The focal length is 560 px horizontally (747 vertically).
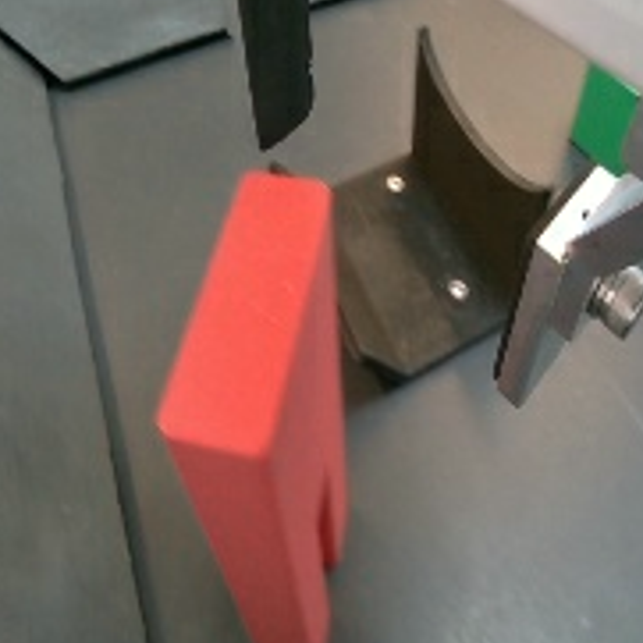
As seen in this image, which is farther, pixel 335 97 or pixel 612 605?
pixel 335 97

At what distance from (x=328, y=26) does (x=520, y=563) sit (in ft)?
1.179

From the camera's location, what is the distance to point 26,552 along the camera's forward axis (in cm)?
22.5

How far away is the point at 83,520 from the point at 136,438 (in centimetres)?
5.0

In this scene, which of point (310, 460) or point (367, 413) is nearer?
point (310, 460)

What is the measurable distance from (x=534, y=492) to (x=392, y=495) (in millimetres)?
70

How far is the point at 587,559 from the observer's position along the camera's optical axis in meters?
0.245

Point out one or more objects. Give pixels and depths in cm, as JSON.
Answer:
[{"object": "fixture", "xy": [456, 207], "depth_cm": 33.3}]

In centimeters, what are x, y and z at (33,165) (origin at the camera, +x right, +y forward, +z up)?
(-18.5, 37.1, 7.6)

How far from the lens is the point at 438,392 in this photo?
293 millimetres

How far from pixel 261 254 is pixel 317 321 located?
0.072 ft

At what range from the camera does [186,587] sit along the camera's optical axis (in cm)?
25.5

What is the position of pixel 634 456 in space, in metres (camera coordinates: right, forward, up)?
(0.158, 0.267, -0.051)

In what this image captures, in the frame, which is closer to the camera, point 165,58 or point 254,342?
point 254,342

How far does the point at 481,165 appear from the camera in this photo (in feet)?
0.973

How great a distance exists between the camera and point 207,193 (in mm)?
380

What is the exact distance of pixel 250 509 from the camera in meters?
0.131

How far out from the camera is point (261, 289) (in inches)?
5.28
